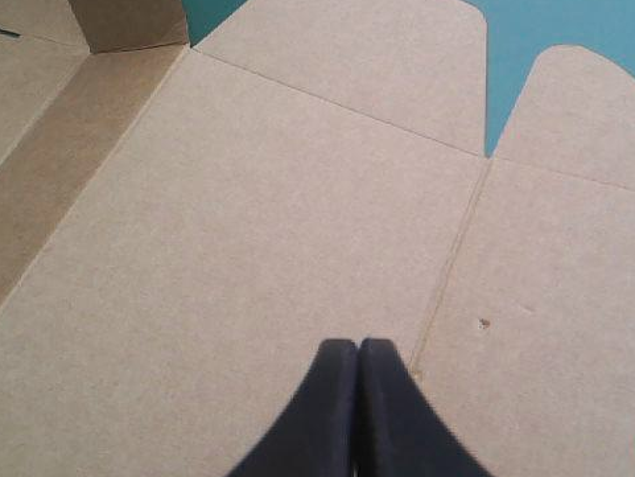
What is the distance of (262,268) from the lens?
336mm

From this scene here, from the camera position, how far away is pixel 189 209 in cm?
36.1

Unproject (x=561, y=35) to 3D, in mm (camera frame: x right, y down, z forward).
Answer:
(147, -123, 385)

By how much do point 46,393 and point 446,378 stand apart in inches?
7.33

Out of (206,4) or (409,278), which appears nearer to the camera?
(409,278)

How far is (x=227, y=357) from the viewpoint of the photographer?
1.028 feet

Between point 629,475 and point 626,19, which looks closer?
point 629,475

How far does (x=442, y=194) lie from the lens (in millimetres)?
342

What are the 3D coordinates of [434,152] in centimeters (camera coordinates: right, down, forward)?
(6.5, -4.7, 35.6)

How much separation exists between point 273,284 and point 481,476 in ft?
0.840

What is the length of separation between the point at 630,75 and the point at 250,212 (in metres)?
0.228

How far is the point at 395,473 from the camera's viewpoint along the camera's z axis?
0.254 ft

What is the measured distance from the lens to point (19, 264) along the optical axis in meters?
0.357

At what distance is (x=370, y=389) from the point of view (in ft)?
0.324

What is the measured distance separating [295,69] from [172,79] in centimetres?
7.8

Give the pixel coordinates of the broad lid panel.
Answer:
(234, 270)

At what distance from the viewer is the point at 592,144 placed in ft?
1.125
